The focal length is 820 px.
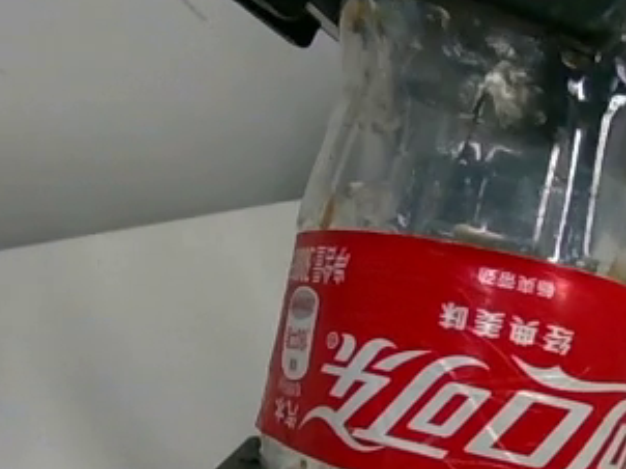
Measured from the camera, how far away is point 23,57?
0.73 meters

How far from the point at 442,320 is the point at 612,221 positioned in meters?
0.03

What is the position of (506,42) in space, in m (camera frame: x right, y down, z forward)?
(0.026, -0.025, 0.109)

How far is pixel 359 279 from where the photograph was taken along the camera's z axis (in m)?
0.10

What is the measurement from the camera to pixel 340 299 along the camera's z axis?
10.7 centimetres

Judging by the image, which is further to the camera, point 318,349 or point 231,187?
point 231,187

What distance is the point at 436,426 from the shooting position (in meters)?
0.10

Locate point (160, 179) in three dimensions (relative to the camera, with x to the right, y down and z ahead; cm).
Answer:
(-14.4, -5.0, 83.6)

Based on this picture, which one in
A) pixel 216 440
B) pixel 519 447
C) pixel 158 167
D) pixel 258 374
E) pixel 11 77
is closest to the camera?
pixel 519 447

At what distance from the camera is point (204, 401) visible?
585mm

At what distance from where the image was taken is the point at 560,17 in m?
0.09

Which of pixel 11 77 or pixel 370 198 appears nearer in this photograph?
pixel 370 198

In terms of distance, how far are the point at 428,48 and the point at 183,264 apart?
0.60 m

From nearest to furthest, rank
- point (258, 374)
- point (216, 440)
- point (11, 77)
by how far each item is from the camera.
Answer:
point (216, 440)
point (258, 374)
point (11, 77)

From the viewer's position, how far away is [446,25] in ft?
0.37

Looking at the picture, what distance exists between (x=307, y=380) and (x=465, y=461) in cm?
2.4

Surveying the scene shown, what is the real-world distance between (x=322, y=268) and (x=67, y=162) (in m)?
0.72

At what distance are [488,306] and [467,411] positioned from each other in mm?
13

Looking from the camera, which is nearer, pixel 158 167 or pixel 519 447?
pixel 519 447

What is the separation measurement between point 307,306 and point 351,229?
0.040ft

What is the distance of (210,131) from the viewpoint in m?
0.82

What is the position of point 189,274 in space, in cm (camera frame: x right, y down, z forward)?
(-9.9, 3.5, 69.5)

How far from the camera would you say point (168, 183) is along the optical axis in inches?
33.17
